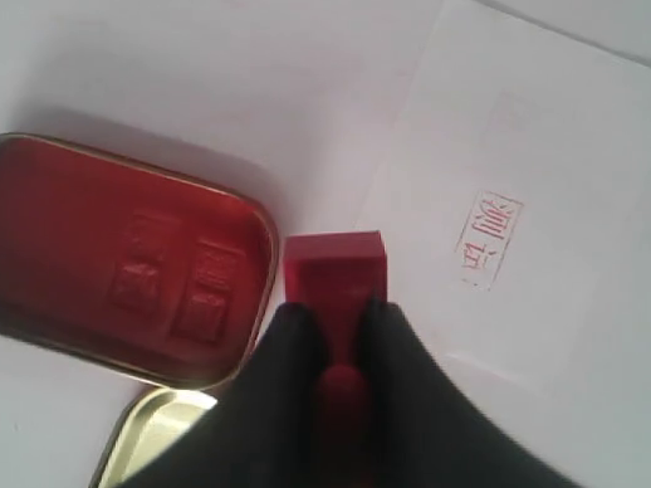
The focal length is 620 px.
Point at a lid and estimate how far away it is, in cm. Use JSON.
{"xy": [161, 430], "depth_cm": 26.7}
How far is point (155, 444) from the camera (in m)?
0.267
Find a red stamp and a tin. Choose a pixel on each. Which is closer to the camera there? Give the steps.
Red stamp: at (333, 272), depth: about 11.4 cm
Tin: at (106, 250), depth: about 26.0 cm
Depths: 11.4 < 26.0
Closer: red stamp
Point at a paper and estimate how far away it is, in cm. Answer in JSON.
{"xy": [557, 161], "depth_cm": 25.9}
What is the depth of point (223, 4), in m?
0.266
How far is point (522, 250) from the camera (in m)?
0.261
